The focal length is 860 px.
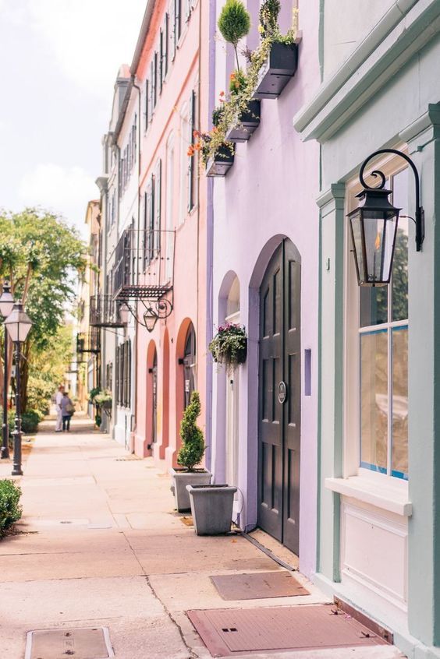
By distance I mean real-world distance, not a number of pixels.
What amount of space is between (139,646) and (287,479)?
3195 millimetres

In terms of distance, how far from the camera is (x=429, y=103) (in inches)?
186

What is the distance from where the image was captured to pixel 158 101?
18516mm

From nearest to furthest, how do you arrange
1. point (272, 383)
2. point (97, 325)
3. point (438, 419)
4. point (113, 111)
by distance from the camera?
point (438, 419) < point (272, 383) < point (97, 325) < point (113, 111)

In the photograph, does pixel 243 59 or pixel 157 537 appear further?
pixel 243 59

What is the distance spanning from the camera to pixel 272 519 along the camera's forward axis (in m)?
8.59

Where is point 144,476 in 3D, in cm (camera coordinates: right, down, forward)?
(-140, 274, 1608)

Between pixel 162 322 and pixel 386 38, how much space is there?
1219 centimetres

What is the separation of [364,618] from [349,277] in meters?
2.38

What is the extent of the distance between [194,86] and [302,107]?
22.1 feet

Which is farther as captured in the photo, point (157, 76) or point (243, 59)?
point (157, 76)

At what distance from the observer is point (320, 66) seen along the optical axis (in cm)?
703

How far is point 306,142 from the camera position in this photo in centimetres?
736

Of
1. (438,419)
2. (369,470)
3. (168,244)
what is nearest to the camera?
(438,419)

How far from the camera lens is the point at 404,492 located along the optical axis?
17.3 ft

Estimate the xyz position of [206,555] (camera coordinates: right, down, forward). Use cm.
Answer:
(-13, 211, 809)

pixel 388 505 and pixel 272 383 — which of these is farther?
pixel 272 383

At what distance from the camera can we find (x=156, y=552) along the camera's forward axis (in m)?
8.20

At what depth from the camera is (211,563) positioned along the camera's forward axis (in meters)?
7.69

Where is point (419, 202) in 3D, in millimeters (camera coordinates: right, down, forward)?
(1114, -709, 4828)

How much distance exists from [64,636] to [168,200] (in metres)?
12.2

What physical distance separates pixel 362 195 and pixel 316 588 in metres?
3.24

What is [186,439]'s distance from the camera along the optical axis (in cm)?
1013
